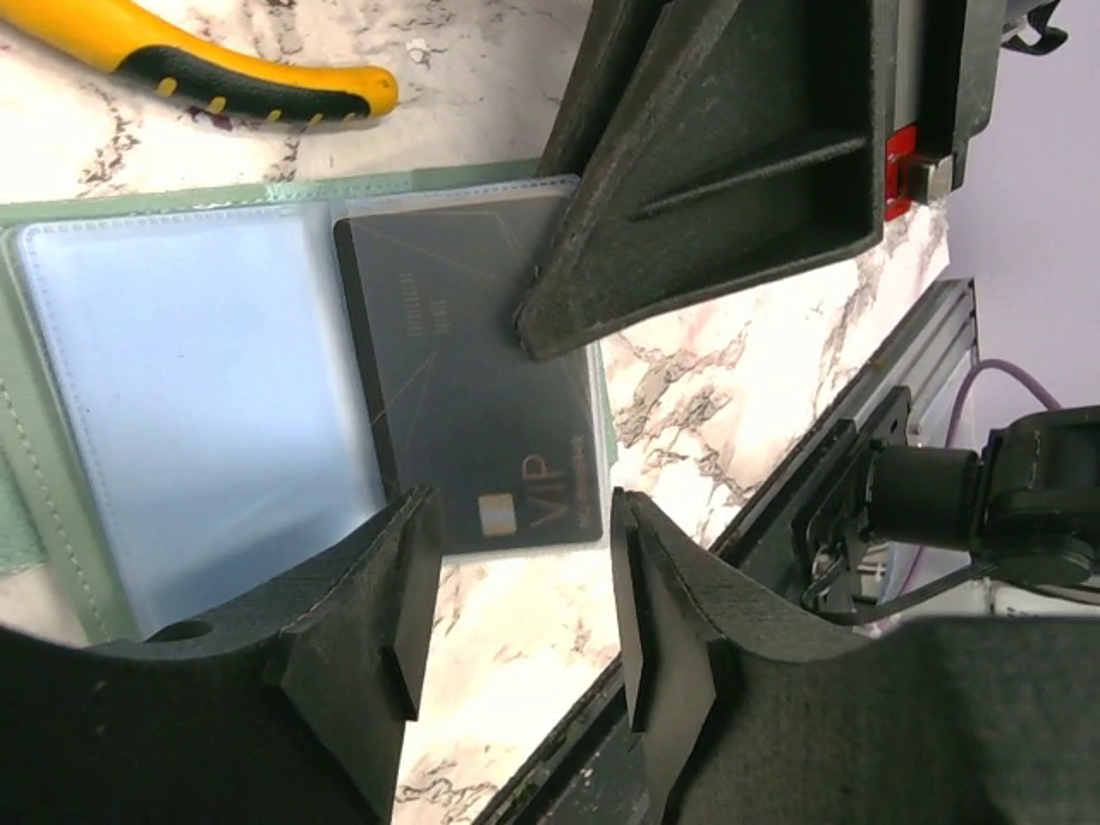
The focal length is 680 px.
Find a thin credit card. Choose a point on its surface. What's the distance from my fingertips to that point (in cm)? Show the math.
Where the fingertips would meet: at (525, 506), depth ≈ 14.9 cm
Thin credit card: at (478, 421), depth ≈ 16.3 cm
Forward = object depth - fingertip depth = 16.3 - 14.9 = 1.4 cm
Right of the fingertips ≈ -1.2 cm
Down from the fingertips ≈ -1.9 cm
Straight-line distance = √(forward² + right² + down²) = √(1.4² + (-1.2)² + (-1.9)²) = 2.6 cm
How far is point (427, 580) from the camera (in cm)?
13.5
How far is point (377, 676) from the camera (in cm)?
10.0
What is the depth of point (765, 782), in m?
0.058
